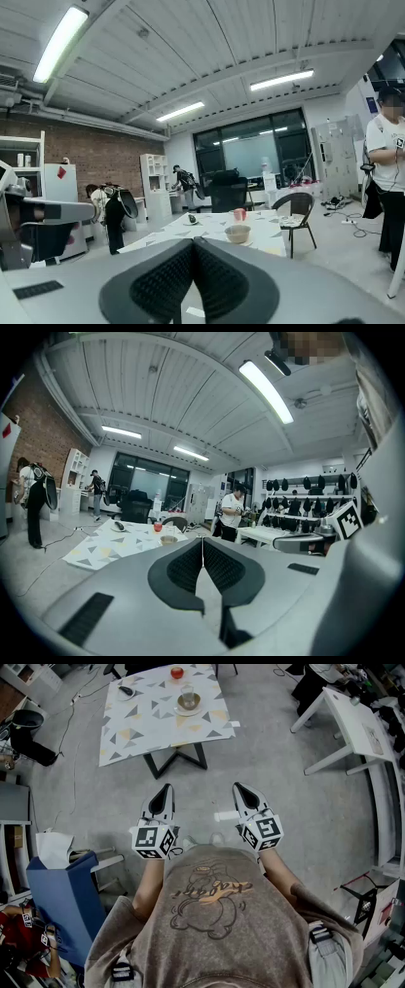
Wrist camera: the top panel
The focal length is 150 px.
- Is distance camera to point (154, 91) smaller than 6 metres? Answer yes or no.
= Yes.
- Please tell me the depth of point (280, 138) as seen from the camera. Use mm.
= 4098
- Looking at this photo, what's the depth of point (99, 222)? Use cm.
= 226.3
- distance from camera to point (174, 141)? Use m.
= 5.070
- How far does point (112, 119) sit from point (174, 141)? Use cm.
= 218.3
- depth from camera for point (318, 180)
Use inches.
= 132.3
